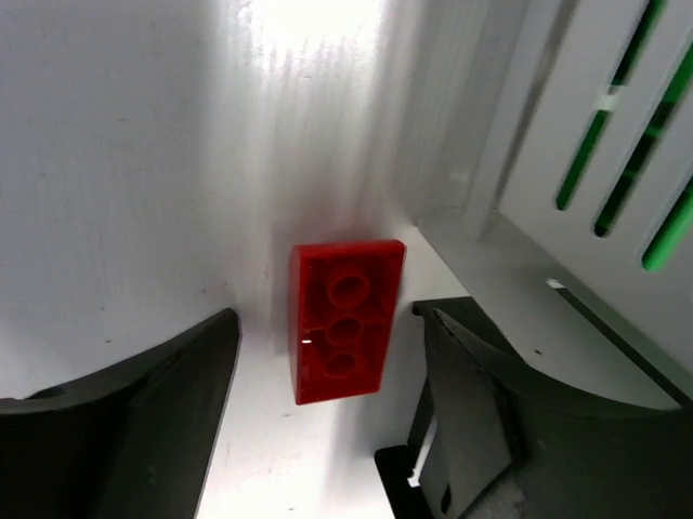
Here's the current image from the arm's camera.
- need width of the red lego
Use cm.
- It's about 3.1 cm across.
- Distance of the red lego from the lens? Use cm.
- Approximately 13.4 cm.
